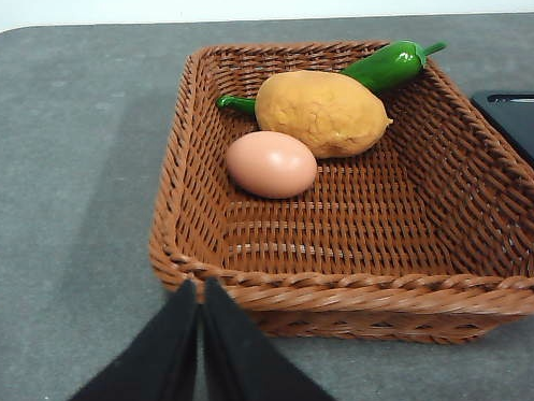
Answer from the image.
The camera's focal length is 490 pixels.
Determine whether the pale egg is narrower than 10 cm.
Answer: Yes.
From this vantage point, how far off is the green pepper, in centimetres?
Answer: 37.2 cm.
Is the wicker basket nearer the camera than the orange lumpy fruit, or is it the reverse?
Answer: The wicker basket.
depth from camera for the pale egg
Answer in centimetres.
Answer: 30.4 cm.
